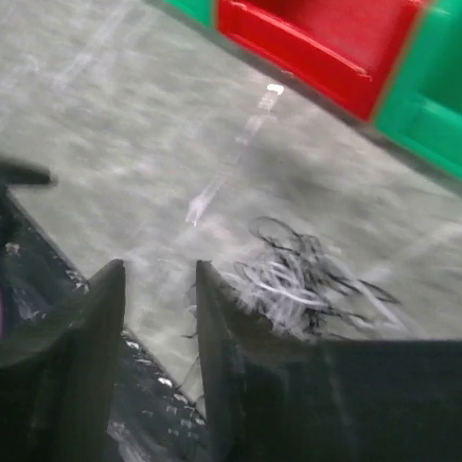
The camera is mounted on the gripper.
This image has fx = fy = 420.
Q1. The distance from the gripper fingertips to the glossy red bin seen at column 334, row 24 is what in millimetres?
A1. about 206 millimetres

